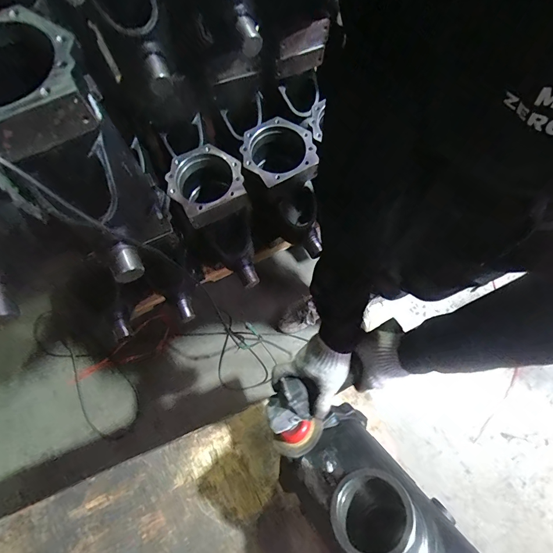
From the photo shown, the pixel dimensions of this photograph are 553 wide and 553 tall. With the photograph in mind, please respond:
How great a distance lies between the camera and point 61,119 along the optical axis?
0.44 meters

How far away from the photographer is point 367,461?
1.728 ft

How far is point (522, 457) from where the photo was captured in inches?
45.67

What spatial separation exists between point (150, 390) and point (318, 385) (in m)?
0.91

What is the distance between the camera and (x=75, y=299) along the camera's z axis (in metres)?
0.93

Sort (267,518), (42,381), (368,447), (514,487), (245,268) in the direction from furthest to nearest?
(42,381)
(514,487)
(245,268)
(267,518)
(368,447)

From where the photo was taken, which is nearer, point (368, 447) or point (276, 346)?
point (368, 447)

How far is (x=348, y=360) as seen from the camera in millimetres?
493

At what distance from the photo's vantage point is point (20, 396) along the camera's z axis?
1.27m

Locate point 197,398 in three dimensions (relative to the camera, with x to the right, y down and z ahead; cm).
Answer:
(-27.9, 43.4, 120.2)

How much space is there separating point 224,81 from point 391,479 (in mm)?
942

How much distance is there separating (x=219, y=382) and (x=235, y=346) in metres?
0.14

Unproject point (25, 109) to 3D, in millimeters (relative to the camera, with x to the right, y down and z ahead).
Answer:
(-304, -202, 408)

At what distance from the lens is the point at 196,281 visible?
1.20 metres

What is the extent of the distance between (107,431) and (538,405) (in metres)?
1.52

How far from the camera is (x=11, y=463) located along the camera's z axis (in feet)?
3.85

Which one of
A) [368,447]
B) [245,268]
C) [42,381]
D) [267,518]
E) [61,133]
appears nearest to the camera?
[61,133]

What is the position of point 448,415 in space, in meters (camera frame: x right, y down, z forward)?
(0.600, 0.487, 1.193)

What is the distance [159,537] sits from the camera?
66.1 cm

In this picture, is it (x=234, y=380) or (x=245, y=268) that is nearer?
(x=245, y=268)

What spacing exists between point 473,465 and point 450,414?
0.550 ft

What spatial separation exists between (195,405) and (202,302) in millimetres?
367

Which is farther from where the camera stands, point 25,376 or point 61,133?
point 25,376
